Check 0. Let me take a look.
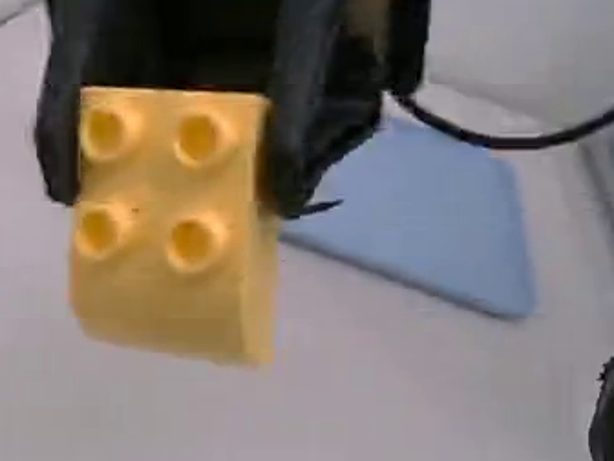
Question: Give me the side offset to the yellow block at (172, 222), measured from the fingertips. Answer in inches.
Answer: For the yellow block at (172, 222): 0.5 in left.

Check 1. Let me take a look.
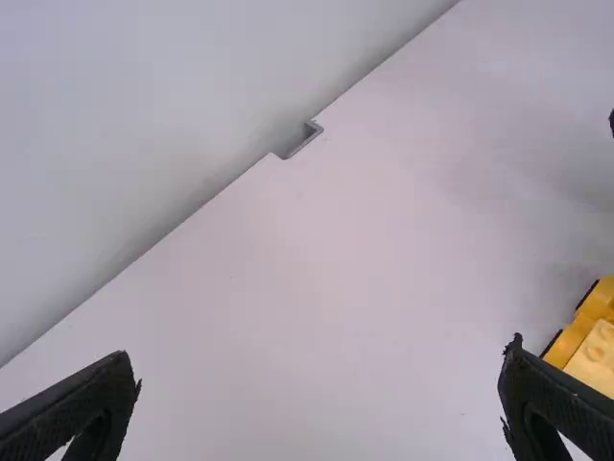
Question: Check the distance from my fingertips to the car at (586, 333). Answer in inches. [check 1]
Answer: My estimate: 9.1 in.

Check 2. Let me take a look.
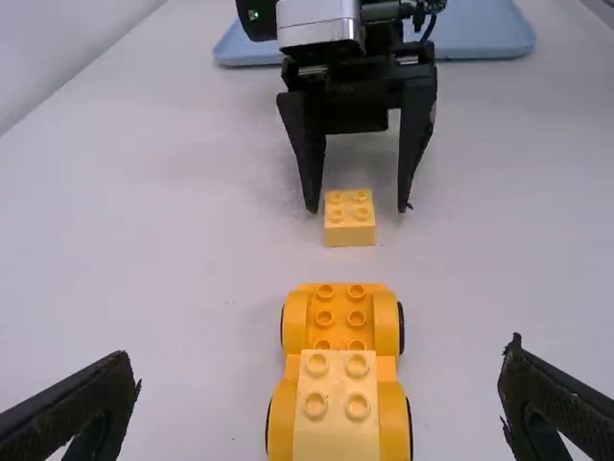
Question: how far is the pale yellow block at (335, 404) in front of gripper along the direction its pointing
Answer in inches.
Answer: The pale yellow block at (335, 404) is 1.2 in ahead.

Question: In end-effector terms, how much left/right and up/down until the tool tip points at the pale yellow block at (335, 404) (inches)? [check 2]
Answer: 0.3 in right and 2.0 in down to line up with the pale yellow block at (335, 404).

